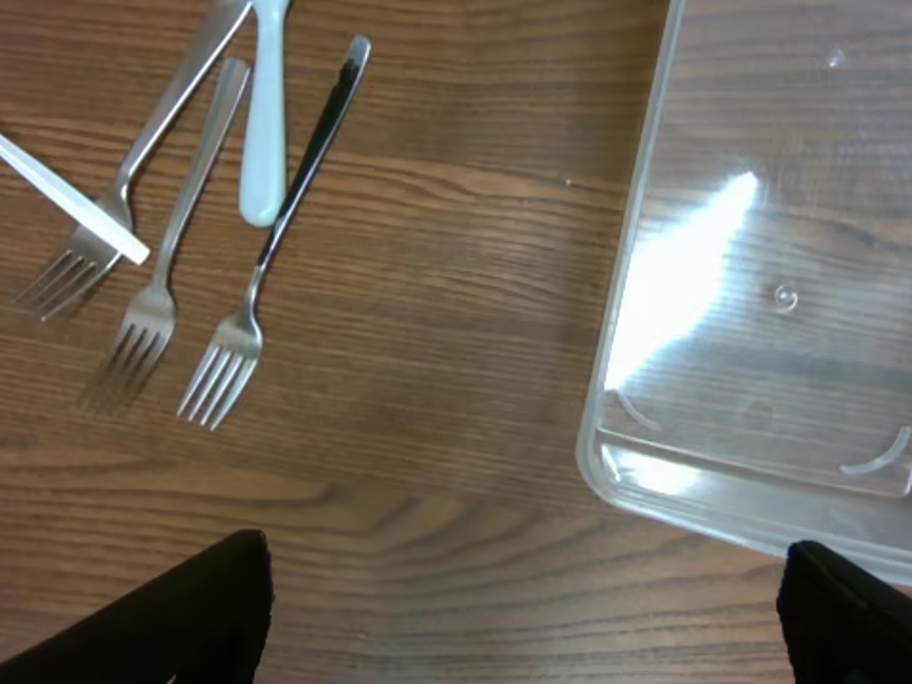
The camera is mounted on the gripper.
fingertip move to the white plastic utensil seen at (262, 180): left: 0.13 m; up: 0.01 m; forward: 0.23 m
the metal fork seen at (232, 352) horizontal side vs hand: left
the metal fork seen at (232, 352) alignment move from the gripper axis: left: 0.14 m; down: 0.06 m
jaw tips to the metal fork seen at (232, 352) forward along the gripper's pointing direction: 0.20 m
